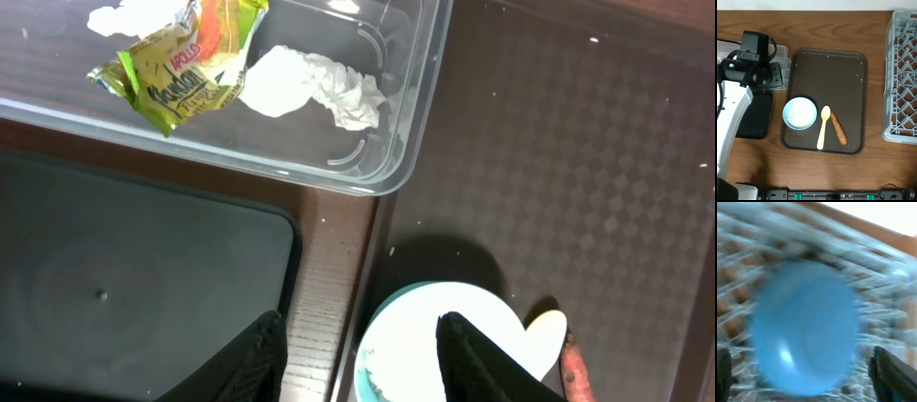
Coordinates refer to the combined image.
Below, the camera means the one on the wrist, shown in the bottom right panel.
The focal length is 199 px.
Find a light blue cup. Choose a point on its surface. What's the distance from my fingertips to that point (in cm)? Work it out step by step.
Where the fingertips would meet: at (797, 364), depth ~ 9.5 cm
Light blue cup: at (805, 326), depth ~ 25.6 cm
Ahead = object depth - fingertip depth = 25.6 - 9.5 = 16.1 cm
Right of the fingertips ~ 1.1 cm
Down from the fingertips ~ 1.0 cm
Distance = sqrt(ahead**2 + right**2 + down**2) = sqrt(16.1**2 + 1.1**2 + 1.0**2) = 16.2 cm
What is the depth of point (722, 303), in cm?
30.7
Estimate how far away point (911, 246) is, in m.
0.501
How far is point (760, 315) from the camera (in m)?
0.251
